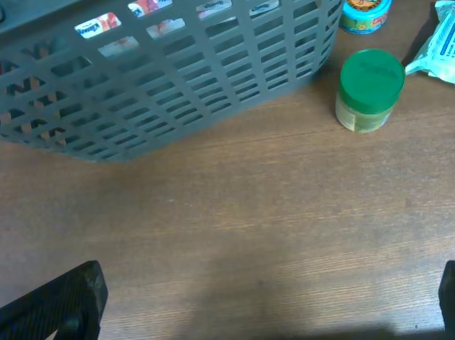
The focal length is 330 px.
### If something struck the small round tin at <368, 4> on its left as seen in the photo, would the small round tin at <368, 4> move toward the middle or the edge of the frame?
The edge.

### If the camera turned toward the green-lidded jar at <372, 75> and badly overshot, from which edge of the view would the green-lidded jar at <372, 75> leave, left or right?
Left.

### From the camera's own point of view, is the green-lidded jar at <372, 75> toward its left or right?
Right.

